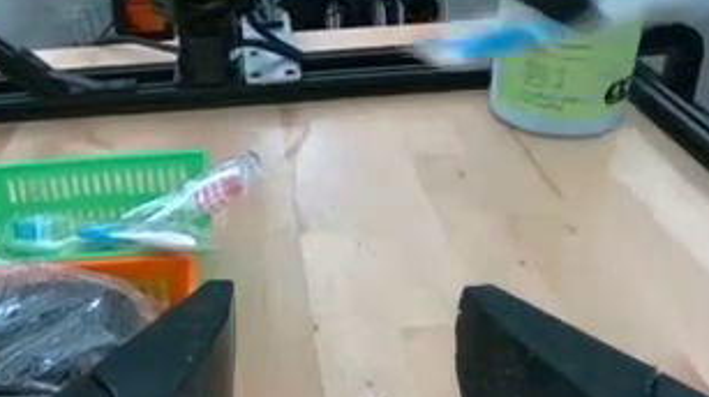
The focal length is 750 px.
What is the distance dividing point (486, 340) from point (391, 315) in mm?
331

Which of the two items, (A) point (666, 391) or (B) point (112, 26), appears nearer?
(A) point (666, 391)

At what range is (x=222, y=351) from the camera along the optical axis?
0.289ft

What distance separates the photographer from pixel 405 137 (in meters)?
0.609

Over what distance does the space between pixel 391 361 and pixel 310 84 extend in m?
0.333

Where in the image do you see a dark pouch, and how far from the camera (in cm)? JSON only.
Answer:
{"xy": [24, 328], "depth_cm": 31.6}

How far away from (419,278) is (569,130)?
217mm

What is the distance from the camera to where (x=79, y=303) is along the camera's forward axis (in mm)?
333

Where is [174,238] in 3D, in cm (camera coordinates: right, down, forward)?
(-9.6, 2.1, 38.6)

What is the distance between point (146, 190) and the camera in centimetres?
48.5

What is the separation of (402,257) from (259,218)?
0.339ft

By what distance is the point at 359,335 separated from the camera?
40.8 centimetres

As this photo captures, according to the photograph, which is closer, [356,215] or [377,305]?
[377,305]

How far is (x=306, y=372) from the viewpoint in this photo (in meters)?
0.383

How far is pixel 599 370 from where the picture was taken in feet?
0.261

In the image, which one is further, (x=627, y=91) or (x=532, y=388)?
(x=627, y=91)

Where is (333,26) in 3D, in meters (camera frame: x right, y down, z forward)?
(-0.072, -0.540, 2.341)

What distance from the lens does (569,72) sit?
1.884ft
